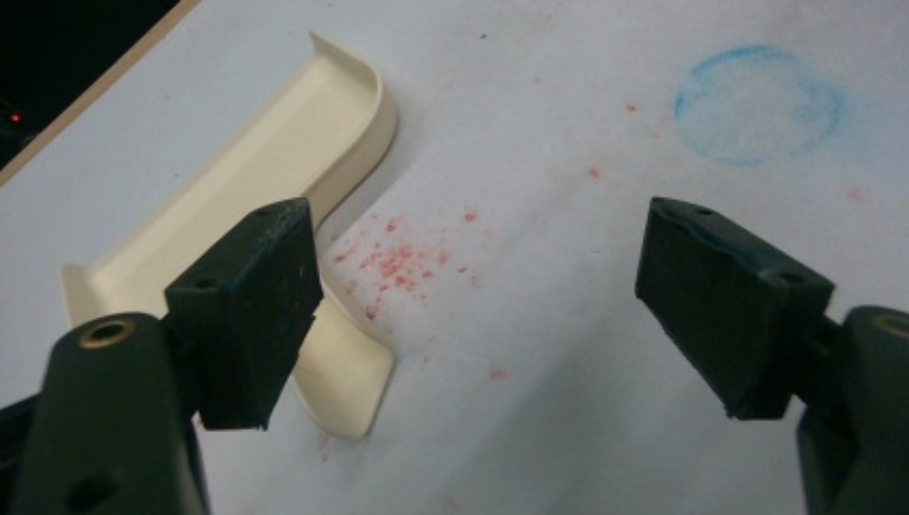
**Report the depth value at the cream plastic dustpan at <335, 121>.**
Roughly 22.3 cm.

